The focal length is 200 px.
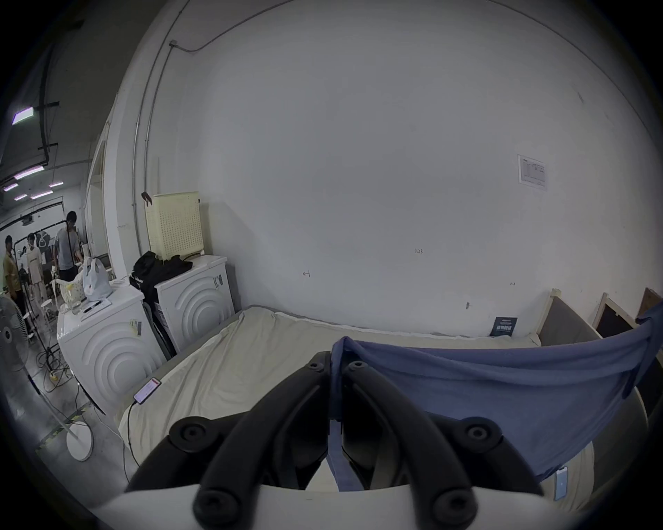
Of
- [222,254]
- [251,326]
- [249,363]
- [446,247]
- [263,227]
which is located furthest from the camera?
[222,254]

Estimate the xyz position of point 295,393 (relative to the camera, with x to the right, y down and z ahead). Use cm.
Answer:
(-1.4, 5.1, 6.7)

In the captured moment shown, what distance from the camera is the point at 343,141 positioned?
902 millimetres

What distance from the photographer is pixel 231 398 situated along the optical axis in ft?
1.92

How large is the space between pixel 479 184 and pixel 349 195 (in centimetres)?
68.8

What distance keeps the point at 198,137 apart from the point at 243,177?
711mm

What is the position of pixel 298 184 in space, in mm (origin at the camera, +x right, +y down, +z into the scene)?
(-186, -460, 1053)

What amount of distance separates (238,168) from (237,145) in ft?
0.58

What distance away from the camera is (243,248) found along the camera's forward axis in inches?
52.06

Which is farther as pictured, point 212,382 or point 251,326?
point 251,326

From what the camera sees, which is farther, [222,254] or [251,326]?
[222,254]

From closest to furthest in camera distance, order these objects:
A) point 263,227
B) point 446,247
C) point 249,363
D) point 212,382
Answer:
point 212,382, point 249,363, point 446,247, point 263,227

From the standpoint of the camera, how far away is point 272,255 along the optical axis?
4.117 ft

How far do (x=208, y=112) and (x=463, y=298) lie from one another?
2.25 meters

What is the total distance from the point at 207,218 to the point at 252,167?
0.61 metres

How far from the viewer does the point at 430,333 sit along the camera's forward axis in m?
1.05

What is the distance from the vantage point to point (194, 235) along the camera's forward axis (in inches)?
47.41

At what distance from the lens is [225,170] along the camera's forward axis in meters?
1.19

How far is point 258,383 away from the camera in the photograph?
2.225ft

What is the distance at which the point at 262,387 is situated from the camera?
662mm

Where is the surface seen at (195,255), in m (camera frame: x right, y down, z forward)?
(-1.024, -0.071, 1.261)

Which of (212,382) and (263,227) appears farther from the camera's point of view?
(263,227)

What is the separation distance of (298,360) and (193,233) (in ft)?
3.71
